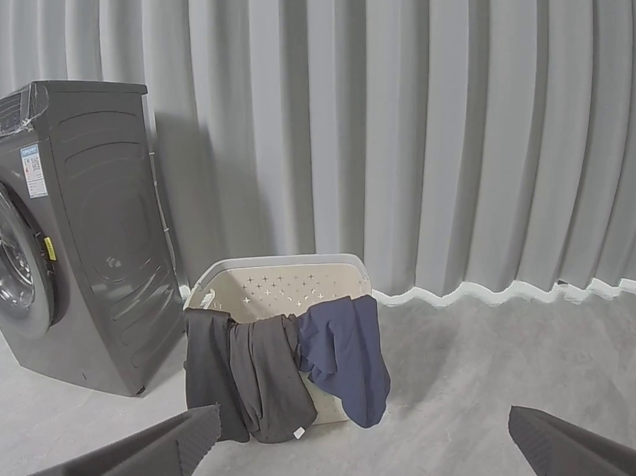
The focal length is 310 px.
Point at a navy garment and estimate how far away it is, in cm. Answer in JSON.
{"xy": [339, 332], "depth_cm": 53.3}
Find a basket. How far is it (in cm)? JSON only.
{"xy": [283, 285], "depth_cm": 79.1}
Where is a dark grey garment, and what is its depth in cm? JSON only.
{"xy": [263, 348], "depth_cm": 53.2}
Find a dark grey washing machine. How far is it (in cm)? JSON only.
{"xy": [76, 167], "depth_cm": 53.2}
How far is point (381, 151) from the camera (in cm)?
98.9
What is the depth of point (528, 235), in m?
1.117
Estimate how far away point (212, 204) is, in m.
1.024
